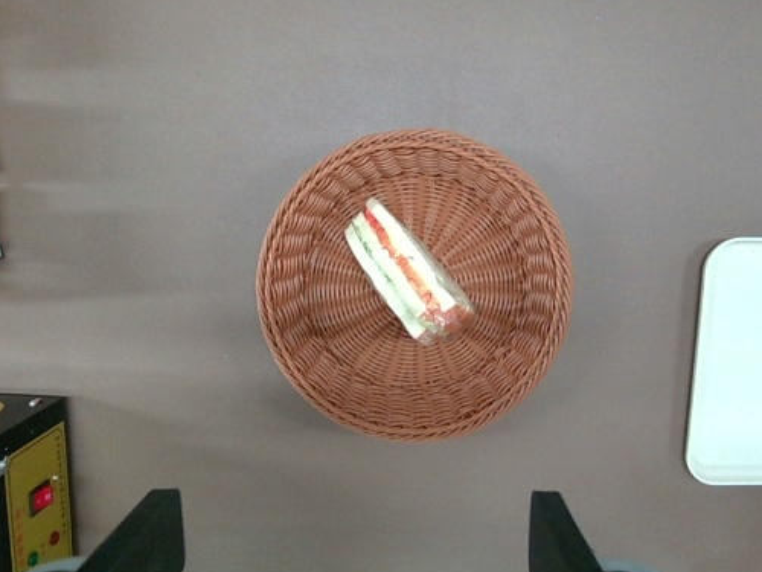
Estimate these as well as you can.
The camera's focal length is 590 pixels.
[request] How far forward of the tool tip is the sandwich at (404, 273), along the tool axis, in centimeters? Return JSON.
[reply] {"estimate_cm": 34.7}
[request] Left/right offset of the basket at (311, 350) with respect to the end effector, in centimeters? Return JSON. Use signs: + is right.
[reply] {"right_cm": -7.9}
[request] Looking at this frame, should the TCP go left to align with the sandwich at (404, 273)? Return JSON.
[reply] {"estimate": false}
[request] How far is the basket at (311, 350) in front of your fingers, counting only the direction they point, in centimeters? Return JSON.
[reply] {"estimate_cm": 42.6}
